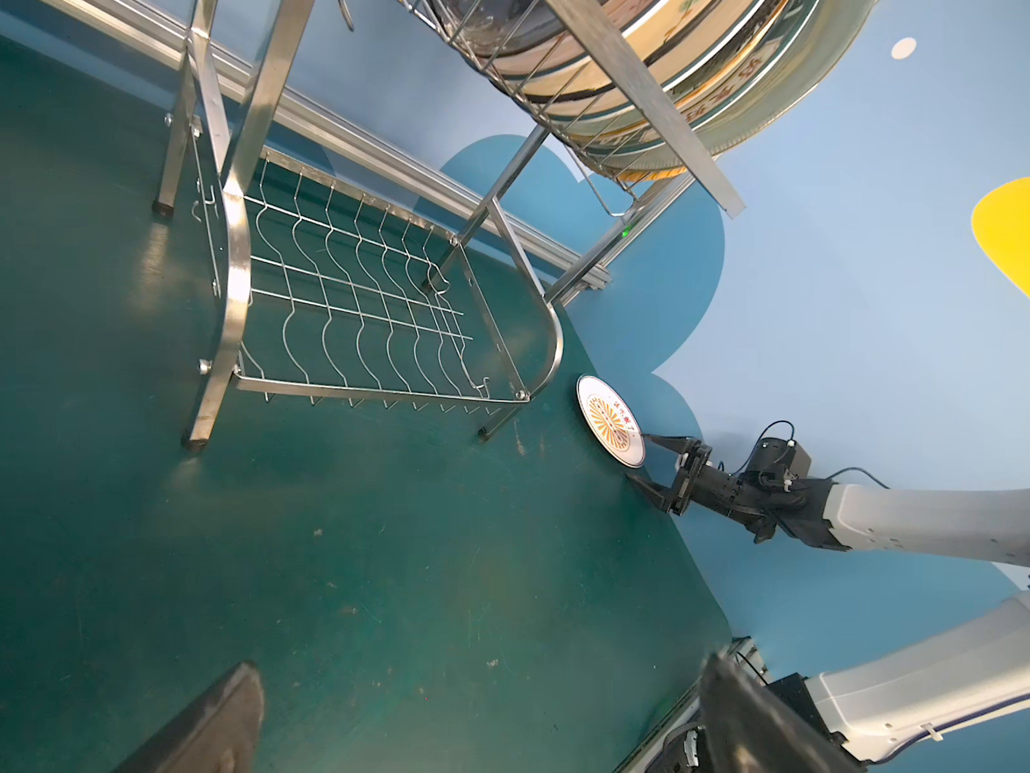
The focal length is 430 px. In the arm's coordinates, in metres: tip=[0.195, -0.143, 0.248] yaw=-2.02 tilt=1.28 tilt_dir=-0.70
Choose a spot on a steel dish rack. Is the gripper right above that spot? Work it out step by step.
Steel dish rack: pixel (234, 268)
Going straight down, the gripper lands at: (206, 759)
Offset right in the picture ≈ -0.090 m (as if seen from straight overhead; perspective puts the point's pixel right of the landing spot)
Offset up in the picture ≈ 0.178 m
Picture right, in the arm's axes = (cos(yaw), sin(yaw)) = (cos(-2.02), sin(-2.02)) = (-0.434, -0.901)
Picture up, in the arm's axes = (-sin(yaw), cos(yaw)) = (0.901, -0.434)
Move = offset right * picture right + offset up * picture up = -0.090 * (-0.434, -0.901) + 0.178 * (0.901, -0.434) = (0.199, 0.004) m
New position = tip + move = (0.195, -0.143) + (0.199, 0.004) = (0.394, -0.139) m
Distance to move = sqrt(0.199^2 + 0.004^2) = 0.199 m
Lined up (within 0.02 m)? 0.199 >= 0.02, so no
